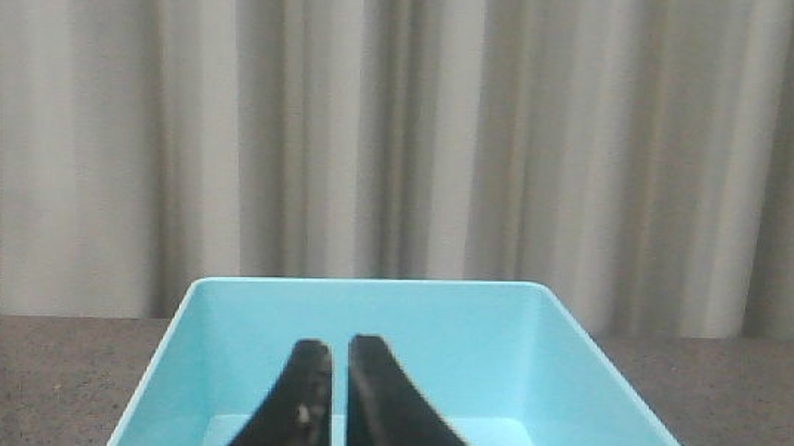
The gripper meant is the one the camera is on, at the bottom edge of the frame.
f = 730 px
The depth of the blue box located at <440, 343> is 50.2 cm.
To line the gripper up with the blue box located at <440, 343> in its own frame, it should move 7.6 cm to the right and 18.4 cm down.
